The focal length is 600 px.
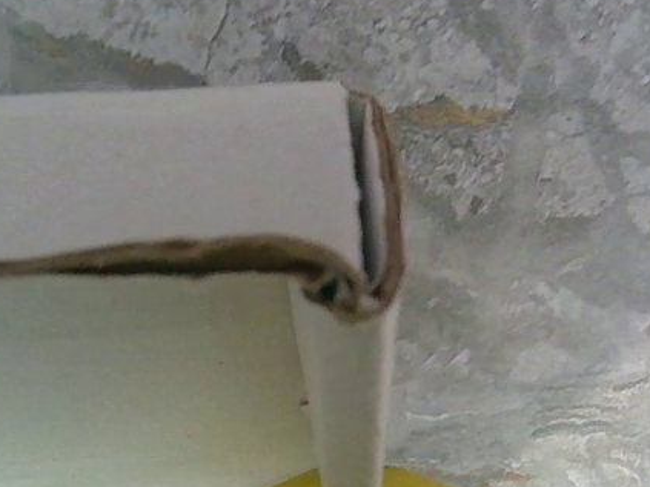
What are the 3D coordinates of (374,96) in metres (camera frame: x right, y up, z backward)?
(0.008, 0.024, -0.101)

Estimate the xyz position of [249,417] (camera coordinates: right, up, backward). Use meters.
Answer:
(-0.016, -0.037, -0.127)

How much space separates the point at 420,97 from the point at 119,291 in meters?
0.067

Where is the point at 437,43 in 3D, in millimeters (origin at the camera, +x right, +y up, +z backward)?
(19, 33, -100)

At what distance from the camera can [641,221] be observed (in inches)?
4.37

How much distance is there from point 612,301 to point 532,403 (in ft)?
0.086

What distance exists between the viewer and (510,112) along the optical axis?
104 millimetres

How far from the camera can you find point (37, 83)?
98 millimetres

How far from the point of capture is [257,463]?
0.130m

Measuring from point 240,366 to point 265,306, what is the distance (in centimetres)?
1.5

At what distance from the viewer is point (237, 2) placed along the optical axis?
9.6 centimetres

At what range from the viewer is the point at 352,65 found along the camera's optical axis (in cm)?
10.0

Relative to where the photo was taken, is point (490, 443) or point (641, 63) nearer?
point (641, 63)

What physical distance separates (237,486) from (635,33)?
0.393 feet

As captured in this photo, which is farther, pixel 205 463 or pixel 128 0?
pixel 205 463

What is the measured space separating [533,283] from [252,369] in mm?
59

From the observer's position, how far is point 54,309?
11.7 cm

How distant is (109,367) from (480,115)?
0.285 feet

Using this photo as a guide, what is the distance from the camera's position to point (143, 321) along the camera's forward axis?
11.9 cm

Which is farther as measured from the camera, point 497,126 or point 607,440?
point 607,440

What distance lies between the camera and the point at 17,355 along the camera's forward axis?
4.73 inches
